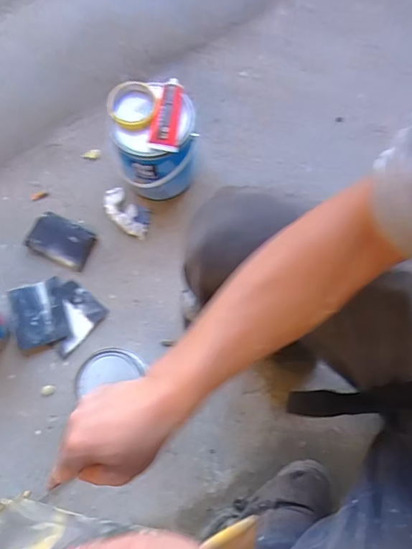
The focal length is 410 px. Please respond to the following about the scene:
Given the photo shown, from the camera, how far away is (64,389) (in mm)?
778

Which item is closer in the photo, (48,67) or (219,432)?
(219,432)

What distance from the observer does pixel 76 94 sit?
0.97 m

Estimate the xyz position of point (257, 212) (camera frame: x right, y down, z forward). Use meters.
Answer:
(0.045, -0.054, 0.384)

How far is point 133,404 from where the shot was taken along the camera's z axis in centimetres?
31.8

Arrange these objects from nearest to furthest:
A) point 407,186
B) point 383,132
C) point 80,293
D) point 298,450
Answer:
1. point 407,186
2. point 298,450
3. point 80,293
4. point 383,132

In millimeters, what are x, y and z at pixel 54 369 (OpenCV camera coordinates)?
(-306, 191, 784)

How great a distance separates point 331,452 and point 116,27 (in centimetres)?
102.1

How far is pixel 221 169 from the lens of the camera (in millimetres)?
921

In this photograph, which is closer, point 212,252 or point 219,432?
point 212,252

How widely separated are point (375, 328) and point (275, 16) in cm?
93.3

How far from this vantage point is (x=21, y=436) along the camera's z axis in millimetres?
743

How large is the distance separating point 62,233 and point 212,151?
376mm

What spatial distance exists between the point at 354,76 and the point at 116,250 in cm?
66.9

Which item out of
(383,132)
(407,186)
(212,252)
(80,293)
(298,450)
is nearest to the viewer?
(407,186)

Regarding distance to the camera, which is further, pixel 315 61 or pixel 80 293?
pixel 315 61

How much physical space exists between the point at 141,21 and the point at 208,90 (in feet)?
0.77

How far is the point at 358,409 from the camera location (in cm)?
43.4

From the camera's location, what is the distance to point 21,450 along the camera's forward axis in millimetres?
737

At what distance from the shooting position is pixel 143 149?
76.2 centimetres

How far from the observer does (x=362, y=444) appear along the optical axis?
2.389 ft

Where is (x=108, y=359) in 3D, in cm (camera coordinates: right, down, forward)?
(-17.3, 15.3, 70.0)

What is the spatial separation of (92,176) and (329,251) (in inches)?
29.59
